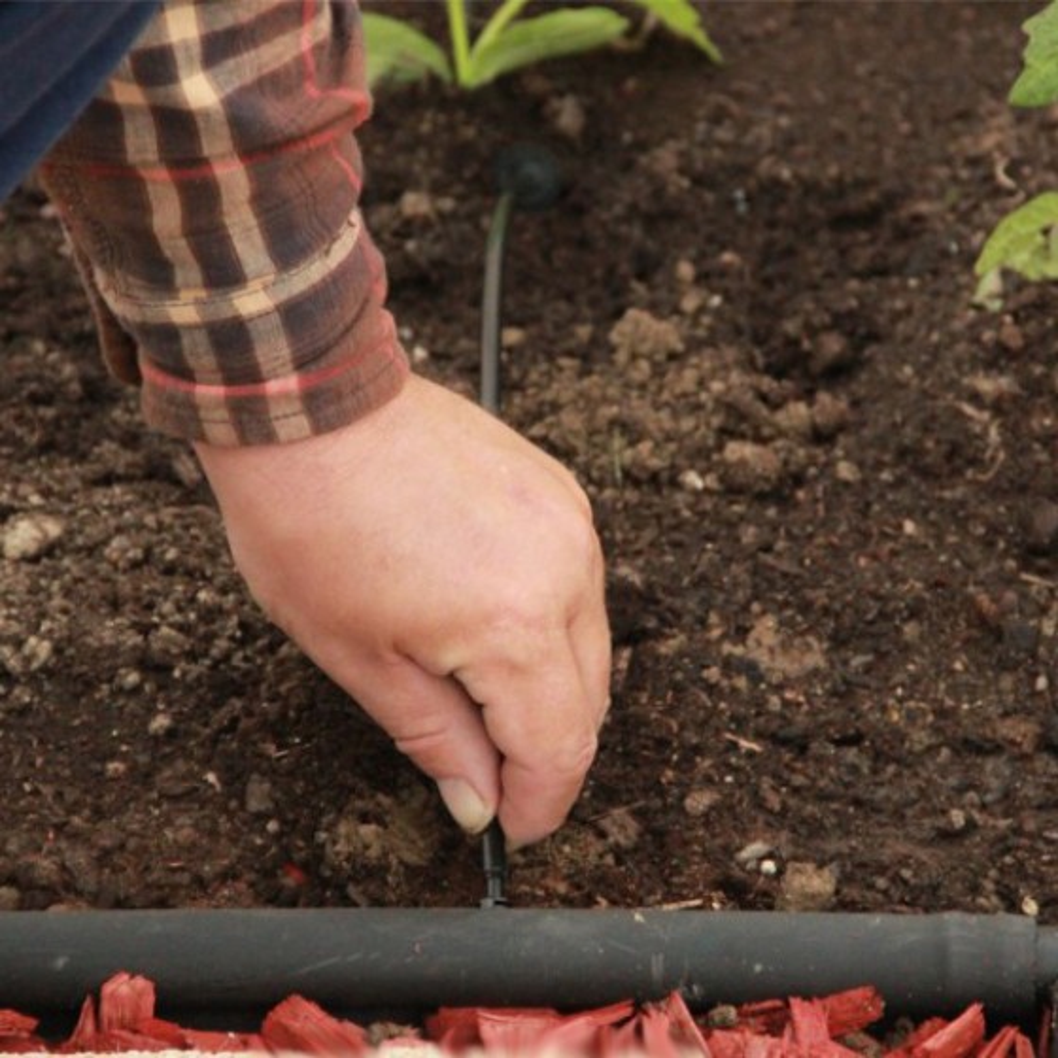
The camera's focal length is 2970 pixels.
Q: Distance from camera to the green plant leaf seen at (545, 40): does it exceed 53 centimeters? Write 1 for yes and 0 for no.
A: 1
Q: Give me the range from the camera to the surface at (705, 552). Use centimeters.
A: It's roughly 73.9 centimeters from the lens.
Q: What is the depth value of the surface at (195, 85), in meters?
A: Approximately 0.559 meters.
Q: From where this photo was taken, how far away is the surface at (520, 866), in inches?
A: Estimated at 26.1 inches.
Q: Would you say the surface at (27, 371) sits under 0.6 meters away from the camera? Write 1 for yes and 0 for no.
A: 0
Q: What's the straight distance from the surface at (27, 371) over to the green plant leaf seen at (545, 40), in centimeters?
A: It's about 20.5 centimeters.
